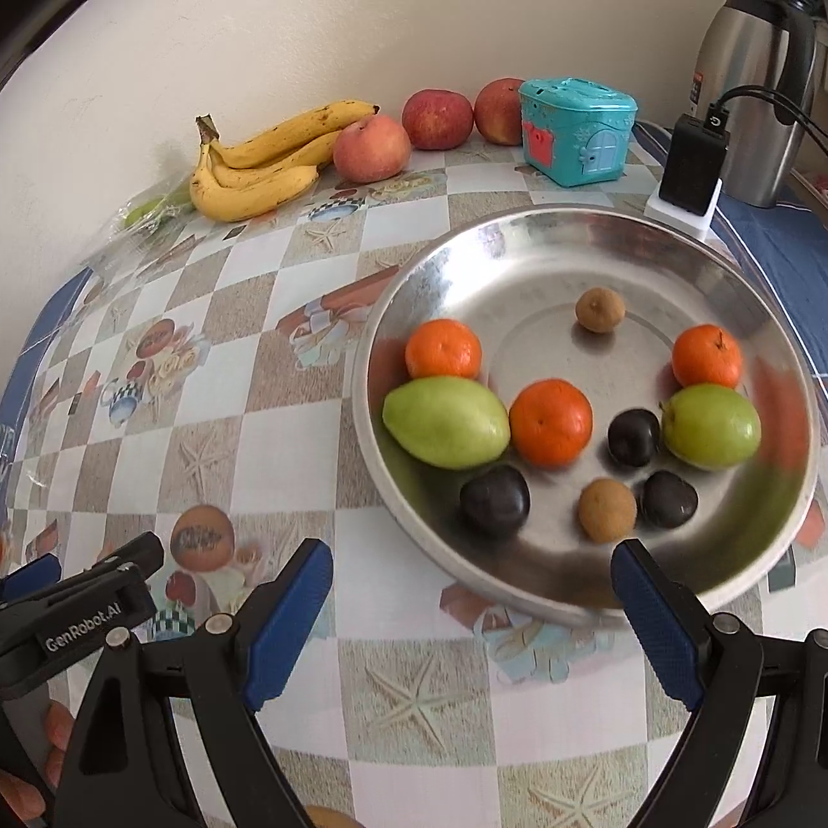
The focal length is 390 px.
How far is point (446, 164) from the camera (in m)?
0.301
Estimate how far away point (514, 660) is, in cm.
14.2
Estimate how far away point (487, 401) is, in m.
0.157
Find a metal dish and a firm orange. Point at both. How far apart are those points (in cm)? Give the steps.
Metal dish: pixel (511, 274), depth ≈ 22.1 cm
Firm orange: pixel (444, 346), depth ≈ 17.2 cm
Gap across the image ≈ 6.8 cm
Depth gap = 22.1 - 17.2 = 4.9 cm
Distance = sqrt(gap across the image^2 + depth gap^2) = sqrt(6.8^2 + 4.9^2) = 8.4 cm
